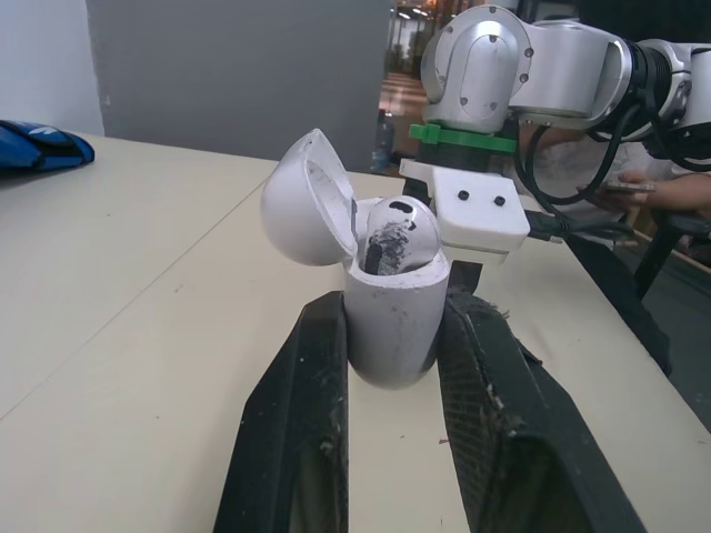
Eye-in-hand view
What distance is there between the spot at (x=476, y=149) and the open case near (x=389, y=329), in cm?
21.0cm
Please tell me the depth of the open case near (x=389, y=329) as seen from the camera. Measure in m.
0.078m
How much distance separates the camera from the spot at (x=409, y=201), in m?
0.082m
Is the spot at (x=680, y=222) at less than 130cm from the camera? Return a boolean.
true
